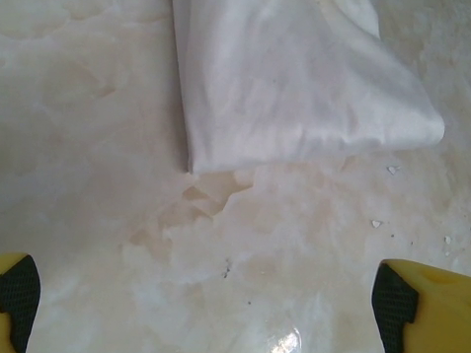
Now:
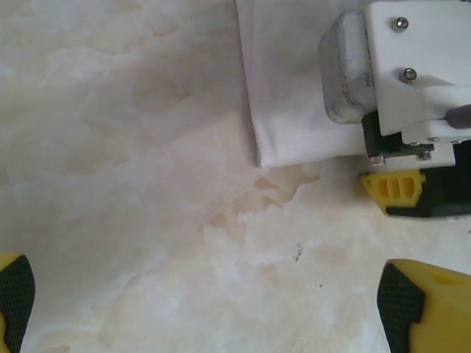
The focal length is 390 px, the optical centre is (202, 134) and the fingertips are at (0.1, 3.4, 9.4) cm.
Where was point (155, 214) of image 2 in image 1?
[66, 233]
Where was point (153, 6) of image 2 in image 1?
out of view
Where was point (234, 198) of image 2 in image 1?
[159, 211]
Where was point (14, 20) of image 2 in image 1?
out of view
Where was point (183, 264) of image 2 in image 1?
[97, 291]
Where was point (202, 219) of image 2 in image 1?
[122, 236]
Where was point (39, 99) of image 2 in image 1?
out of view
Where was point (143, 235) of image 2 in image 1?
[50, 258]
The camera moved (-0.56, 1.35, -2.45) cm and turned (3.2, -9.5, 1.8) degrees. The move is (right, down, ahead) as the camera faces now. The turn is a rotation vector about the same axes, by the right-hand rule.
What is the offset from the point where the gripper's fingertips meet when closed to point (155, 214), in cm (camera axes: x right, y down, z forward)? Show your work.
Same point in image 1: (66, 233)
Lens distortion: small
Without the rotation = (66, 233) rotated by (-3.2, 9.5, -1.8) degrees = (137, 255)
Parallax in y = 255 - 214 = 41 px
Pixels from centre = 255 - 134 = 121 px
Depth = (focal length * move down - pixels from centre * move ahead) / parallax = (390 * 1.35 - 121 * (-2.45)) / 41 = (526.5 - (-296.45)) / 41 = 822.95 / 41 = 20.1 cm
Right of the camera = (x - centre x) * depth / focal length = (155 - 202) * 20.1 / 390 = -2.4 cm
Down from the camera = (y - centre y) * depth / focal length = (214 - 134) * 20.1 / 390 = 4.1 cm
From the fingertips = (right, down, depth) - fingertips = (-2.4, 4.1, 20.1) - (0.1, 3.4, 9.4) = (-2.5, 0.7, 10.7) cm
Between the fingers? no
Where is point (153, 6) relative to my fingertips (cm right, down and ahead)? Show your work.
Same point in image 1: out of view, so can't triangulate
Depth by eye: about 25.1 cm
Right of the camera = (x - centre x) * depth / focal length = (153 - 202) * 25.1 / 390 = -3.2 cm
Down from the camera = (y - centre y) * depth / focal length = (6 - 134) * 25.1 / 390 = -8.2 cm
From the fingertips = (right, down, depth) - fingertips = (-3.2, -8.2, 25.1) - (0.1, 3.4, 9.4) = (-3.3, -11.6, 15.7) cm
Between the fingers? no
